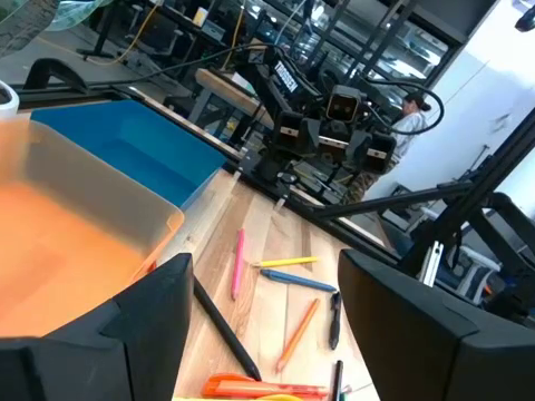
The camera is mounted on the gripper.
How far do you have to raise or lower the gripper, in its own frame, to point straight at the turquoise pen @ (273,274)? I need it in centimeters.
down 18.9 cm

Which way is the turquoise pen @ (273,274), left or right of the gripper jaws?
right

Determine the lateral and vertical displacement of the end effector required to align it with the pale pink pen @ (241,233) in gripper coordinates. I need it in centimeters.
right 0.3 cm, down 16.1 cm

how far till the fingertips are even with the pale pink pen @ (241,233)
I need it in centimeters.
about 37.6 cm

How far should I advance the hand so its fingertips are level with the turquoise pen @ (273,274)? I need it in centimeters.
about 31.1 cm

